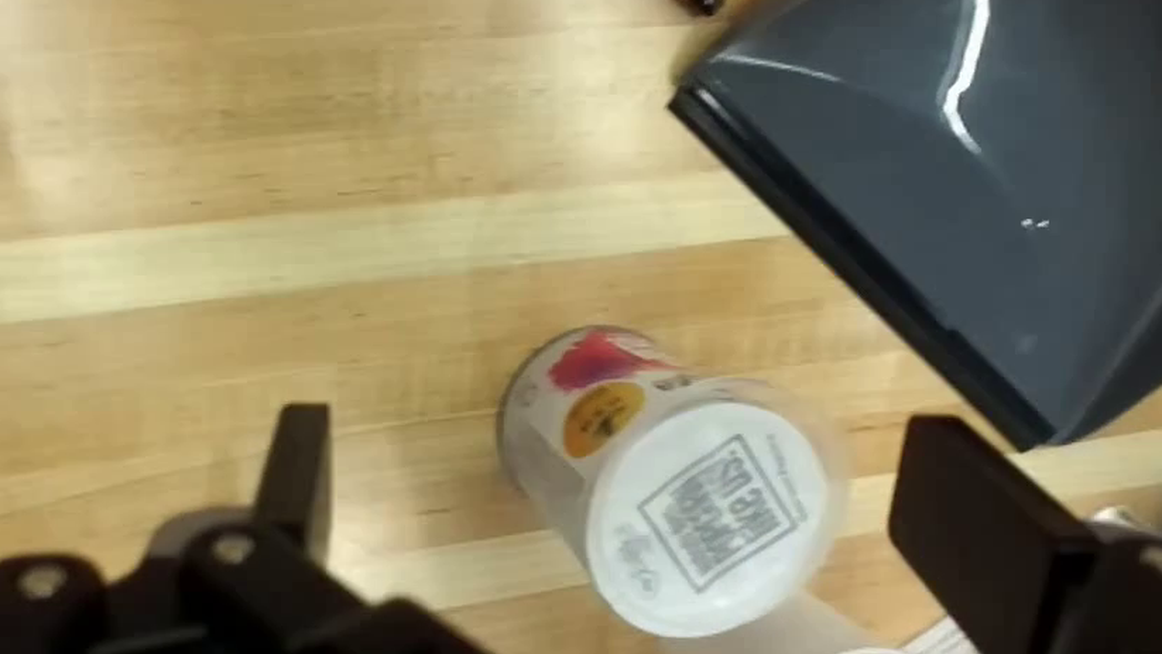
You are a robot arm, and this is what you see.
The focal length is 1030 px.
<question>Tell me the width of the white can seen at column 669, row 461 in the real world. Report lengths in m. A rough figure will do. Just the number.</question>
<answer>0.07</answer>
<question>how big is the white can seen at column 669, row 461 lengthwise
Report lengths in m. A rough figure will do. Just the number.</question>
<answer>0.11</answer>
